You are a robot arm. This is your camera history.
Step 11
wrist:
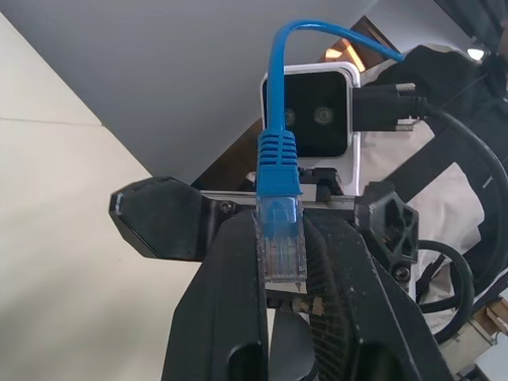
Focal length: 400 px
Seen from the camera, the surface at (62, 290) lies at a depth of 0.300 meters.
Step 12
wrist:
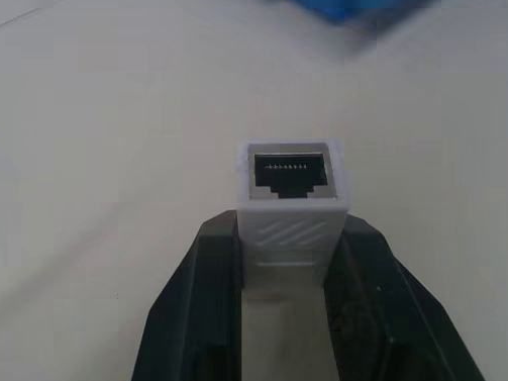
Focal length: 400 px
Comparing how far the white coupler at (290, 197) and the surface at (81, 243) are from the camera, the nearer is the white coupler at (290, 197).
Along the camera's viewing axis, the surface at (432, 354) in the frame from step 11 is 0.060 meters out.
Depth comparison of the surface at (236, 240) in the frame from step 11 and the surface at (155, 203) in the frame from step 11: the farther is the surface at (155, 203) in the frame from step 11.
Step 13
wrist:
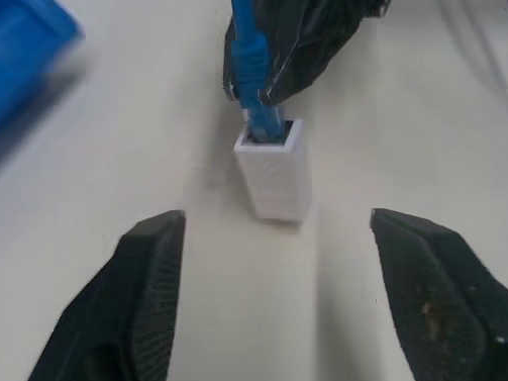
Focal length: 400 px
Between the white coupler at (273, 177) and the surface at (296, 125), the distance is 0.019 meters.
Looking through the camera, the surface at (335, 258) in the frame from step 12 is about 0.080 meters away.
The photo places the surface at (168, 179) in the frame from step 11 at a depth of 0.137 meters.
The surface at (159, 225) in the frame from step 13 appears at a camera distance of 0.086 meters.
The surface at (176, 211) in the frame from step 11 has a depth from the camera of 0.137 meters.
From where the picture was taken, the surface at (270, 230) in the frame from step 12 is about 0.077 meters away.
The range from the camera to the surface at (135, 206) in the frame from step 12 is 0.118 meters.
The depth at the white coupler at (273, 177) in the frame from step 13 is 0.137 meters.
